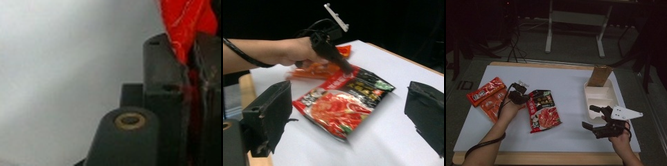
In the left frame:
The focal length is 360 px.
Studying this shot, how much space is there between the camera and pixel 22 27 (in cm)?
15.6

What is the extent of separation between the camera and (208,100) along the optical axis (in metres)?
0.076

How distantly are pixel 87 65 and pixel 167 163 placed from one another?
76 millimetres

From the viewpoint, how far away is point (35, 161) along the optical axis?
140 millimetres

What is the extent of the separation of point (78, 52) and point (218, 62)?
77 mm

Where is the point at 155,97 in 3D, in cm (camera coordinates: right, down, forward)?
(1.0, 0.3, 7.9)

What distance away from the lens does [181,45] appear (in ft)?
0.306

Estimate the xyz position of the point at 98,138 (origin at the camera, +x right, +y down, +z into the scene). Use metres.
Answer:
(-0.002, 0.010, 0.069)

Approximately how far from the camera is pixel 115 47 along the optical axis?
5.95 inches

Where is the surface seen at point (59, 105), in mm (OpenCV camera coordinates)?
(-20, 8, 146)

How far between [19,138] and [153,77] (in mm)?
76

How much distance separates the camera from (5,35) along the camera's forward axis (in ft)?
0.508

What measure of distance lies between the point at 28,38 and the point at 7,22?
0.49 inches

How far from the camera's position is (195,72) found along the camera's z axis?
0.285 feet

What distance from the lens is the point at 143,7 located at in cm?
15.5

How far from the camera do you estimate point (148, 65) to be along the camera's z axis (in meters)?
0.091
